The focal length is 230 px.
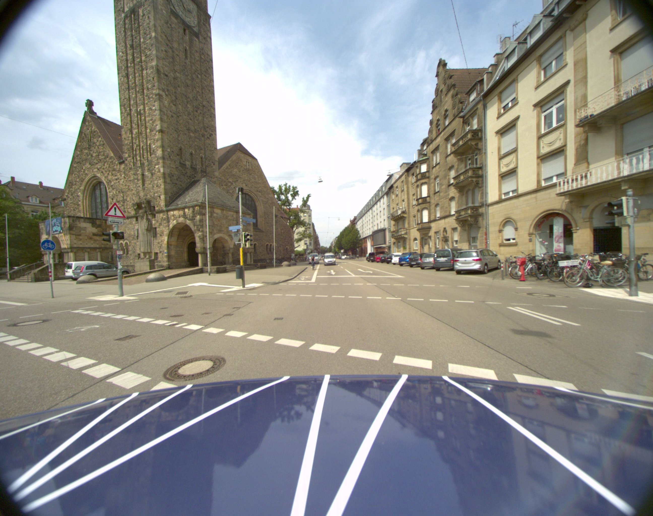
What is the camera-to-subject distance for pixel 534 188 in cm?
1649

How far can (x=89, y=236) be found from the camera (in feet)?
85.7

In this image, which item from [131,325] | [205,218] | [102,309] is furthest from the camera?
[205,218]

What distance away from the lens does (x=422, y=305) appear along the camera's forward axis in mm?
7408

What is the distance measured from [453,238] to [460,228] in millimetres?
1971

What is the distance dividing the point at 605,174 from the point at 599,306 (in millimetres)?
9772

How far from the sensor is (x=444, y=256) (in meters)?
18.2

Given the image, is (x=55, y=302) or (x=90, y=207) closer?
(x=55, y=302)

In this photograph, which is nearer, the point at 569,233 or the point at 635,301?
the point at 635,301

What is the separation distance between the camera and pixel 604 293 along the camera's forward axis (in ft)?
26.3

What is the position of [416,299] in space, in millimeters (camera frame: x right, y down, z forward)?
(3239, 1415, 8376)

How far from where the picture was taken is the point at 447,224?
28129 mm

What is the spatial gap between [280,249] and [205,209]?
2324cm

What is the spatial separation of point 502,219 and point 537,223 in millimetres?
3226

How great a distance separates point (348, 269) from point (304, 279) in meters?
7.91

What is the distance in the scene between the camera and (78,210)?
3120 centimetres

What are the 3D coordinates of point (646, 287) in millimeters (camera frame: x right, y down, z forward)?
(11692, 976, 8403)

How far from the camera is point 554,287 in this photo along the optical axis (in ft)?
31.6

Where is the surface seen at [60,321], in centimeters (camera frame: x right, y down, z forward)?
(-826, 189, 708)

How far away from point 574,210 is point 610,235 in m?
2.15

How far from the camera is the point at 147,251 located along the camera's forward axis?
24.8m

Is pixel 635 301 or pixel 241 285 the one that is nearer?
pixel 635 301

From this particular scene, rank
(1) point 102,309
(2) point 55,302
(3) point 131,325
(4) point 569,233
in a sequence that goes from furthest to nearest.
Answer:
(4) point 569,233 → (2) point 55,302 → (1) point 102,309 → (3) point 131,325
